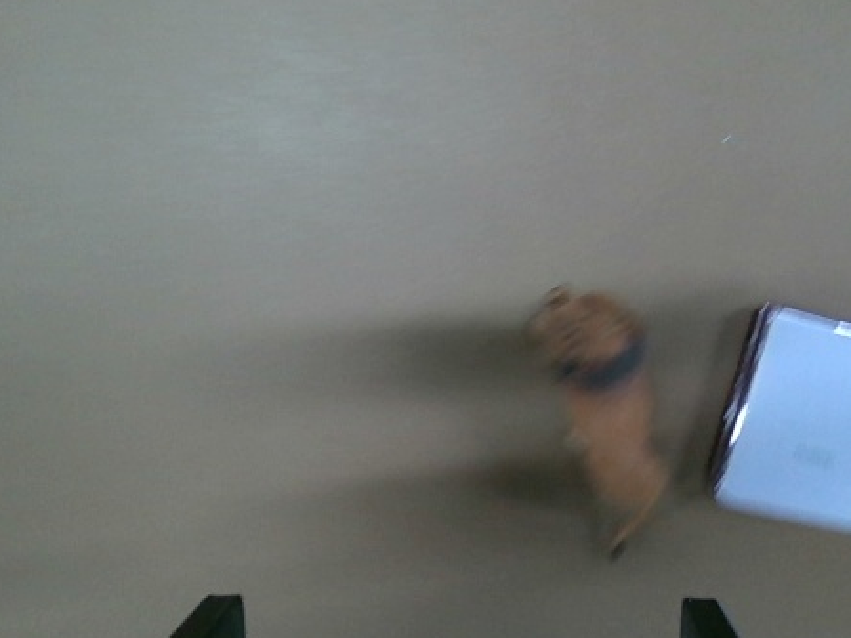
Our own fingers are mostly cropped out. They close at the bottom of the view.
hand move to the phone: 14 cm right; 1 cm up; 15 cm forward
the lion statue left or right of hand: right
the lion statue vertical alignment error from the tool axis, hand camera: 2 cm up
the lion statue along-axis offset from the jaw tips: 12 cm
